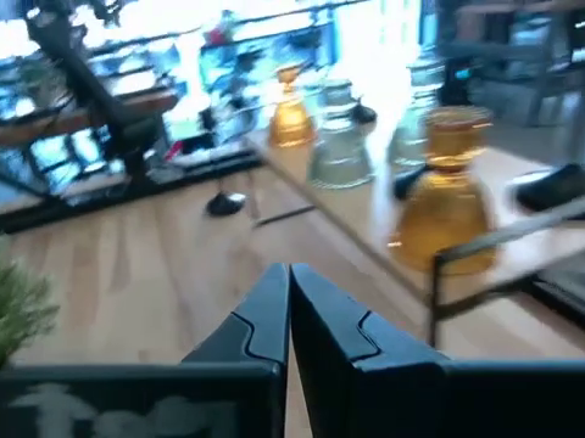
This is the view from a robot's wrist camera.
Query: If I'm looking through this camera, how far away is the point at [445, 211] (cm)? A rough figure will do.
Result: I'd estimate 25 cm.
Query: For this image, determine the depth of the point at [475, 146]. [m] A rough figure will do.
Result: Its depth is about 0.24 m.
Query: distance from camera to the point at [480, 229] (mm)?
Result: 255 mm or so.
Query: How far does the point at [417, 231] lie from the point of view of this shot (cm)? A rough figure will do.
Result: The depth is 26 cm.
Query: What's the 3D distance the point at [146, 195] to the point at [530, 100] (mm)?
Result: 3511 mm
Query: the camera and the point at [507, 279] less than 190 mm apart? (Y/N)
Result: N
